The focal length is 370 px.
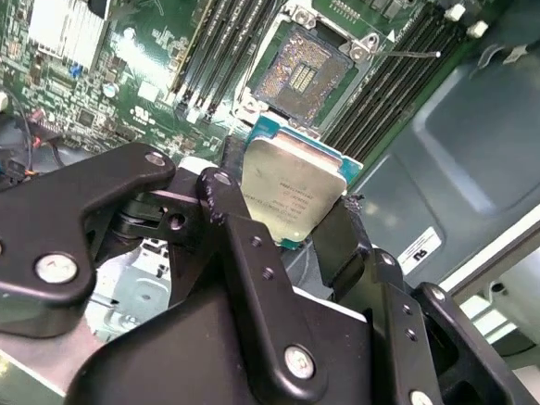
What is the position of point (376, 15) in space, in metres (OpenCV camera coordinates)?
(0.072, -0.126, 0.248)

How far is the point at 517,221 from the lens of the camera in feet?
0.542

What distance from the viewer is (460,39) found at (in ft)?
0.836

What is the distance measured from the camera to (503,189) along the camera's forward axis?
0.190m

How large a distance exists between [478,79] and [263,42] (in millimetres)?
148

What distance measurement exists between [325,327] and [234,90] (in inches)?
8.90

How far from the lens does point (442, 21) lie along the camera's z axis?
0.803ft

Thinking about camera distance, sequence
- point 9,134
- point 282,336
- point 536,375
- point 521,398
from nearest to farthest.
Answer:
point 282,336, point 521,398, point 9,134, point 536,375

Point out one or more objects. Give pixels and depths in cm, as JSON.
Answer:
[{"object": "cpu", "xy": [291, 190], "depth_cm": 14.5}, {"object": "thin lever", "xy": [415, 54], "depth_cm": 25.8}]

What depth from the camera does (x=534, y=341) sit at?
346 mm

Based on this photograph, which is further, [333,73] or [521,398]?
[333,73]

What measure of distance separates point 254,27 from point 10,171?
21.2 centimetres

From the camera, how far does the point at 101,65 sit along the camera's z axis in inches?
10.47

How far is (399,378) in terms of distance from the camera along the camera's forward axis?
72mm

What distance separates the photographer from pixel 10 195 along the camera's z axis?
0.219ft

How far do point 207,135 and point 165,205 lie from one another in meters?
0.205

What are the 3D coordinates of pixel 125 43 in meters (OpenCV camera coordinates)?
(-0.103, -0.114, 0.257)

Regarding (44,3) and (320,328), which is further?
(44,3)
